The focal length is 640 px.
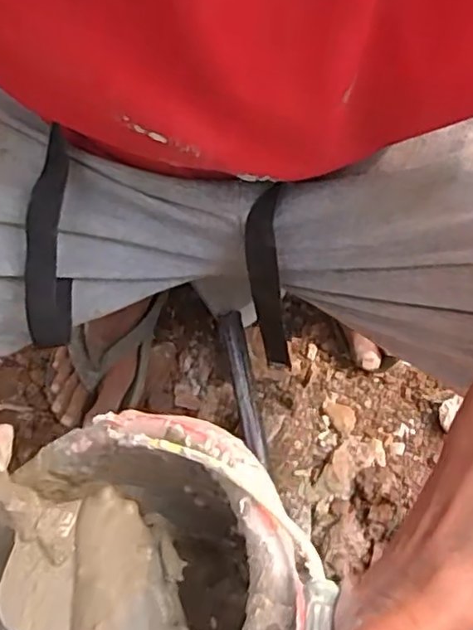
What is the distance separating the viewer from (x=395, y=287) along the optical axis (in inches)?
17.21

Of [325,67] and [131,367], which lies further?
[131,367]

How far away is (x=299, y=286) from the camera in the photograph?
49.7 cm

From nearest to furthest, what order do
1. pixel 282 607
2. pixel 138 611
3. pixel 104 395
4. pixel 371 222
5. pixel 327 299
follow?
pixel 282 607 < pixel 138 611 < pixel 371 222 < pixel 327 299 < pixel 104 395

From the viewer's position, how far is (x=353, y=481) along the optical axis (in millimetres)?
706

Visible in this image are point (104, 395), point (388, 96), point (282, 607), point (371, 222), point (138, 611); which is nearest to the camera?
point (282, 607)

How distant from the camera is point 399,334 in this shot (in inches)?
17.79

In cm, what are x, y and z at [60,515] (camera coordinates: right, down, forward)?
(-10.6, 12.3, 39.8)

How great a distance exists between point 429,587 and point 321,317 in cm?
55.5

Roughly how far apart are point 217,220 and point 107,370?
0.968ft

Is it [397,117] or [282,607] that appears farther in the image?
[397,117]

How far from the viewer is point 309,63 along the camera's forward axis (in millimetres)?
289

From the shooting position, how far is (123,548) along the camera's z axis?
0.381m

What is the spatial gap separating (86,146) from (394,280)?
23.4 cm

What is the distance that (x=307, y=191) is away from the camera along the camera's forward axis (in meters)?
0.434

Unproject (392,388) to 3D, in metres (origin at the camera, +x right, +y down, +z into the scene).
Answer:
(0.187, 0.088, 0.755)

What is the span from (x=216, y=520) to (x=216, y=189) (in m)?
0.231

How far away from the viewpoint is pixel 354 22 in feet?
0.876

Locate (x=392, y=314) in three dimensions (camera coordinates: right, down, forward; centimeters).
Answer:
(11.1, 0.0, 44.9)

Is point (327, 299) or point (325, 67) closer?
point (325, 67)

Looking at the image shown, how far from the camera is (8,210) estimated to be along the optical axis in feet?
1.506

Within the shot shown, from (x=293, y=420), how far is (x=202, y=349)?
0.141 metres

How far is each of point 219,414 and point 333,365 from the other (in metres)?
0.149
